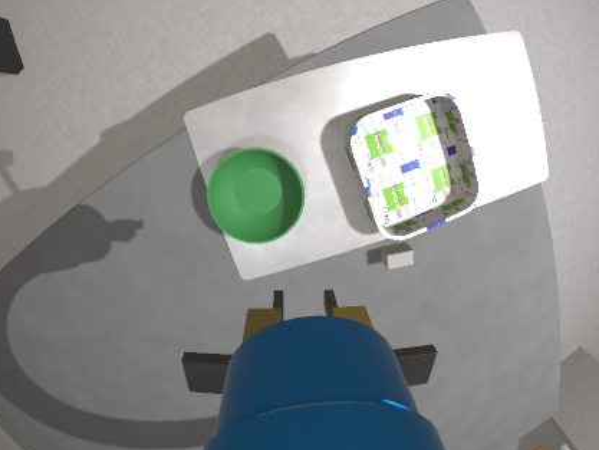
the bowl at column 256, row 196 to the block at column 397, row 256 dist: 19 cm
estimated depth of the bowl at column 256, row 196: 40 cm
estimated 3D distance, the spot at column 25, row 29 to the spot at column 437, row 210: 147 cm
